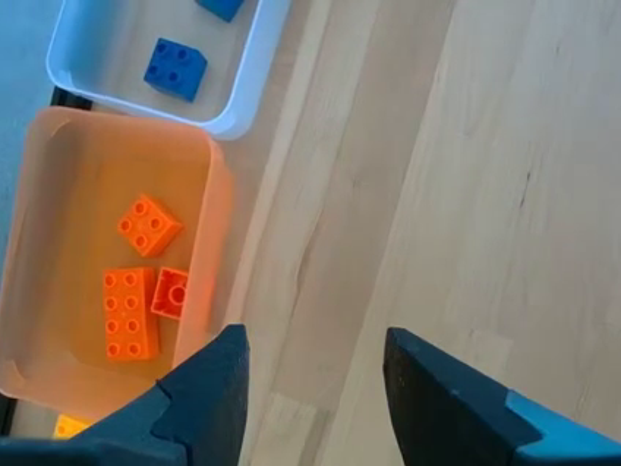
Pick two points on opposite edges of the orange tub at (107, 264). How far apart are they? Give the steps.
True size ~ 14.2 cm
Opposite edges: (7, 257), (212, 294)
Size in pixels = sqrt((212 - 7)**2 + (294 - 257)**2) = 208 px
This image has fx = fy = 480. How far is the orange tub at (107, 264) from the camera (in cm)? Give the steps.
Distance from the camera = focal length * true size / size in pixels = 480 * 14.2 / 208 = 32.8 cm
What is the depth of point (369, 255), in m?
0.321
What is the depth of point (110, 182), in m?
0.352
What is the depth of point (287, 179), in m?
0.334
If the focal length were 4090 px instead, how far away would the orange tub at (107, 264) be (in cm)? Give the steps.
Distance from the camera = focal length * true size / size in pixels = 4090 * 14.2 / 208 = 279.2 cm
